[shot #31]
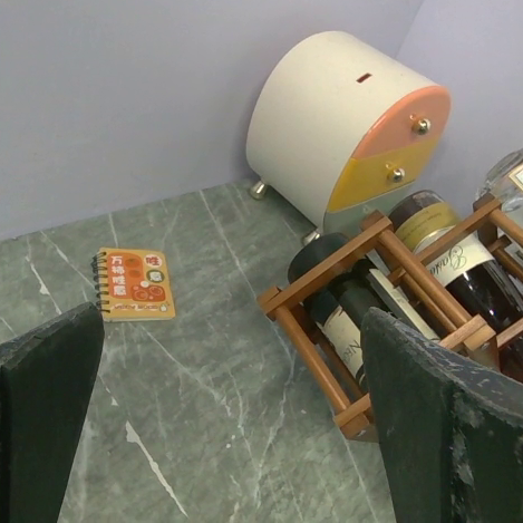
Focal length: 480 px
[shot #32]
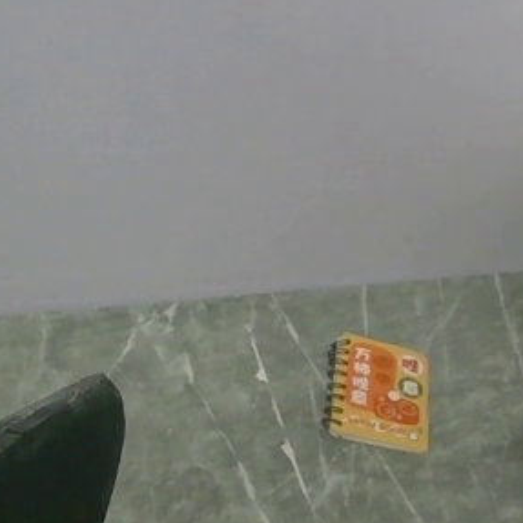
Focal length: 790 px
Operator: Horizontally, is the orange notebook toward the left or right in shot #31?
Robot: left
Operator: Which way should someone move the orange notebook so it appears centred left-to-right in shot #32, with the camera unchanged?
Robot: left
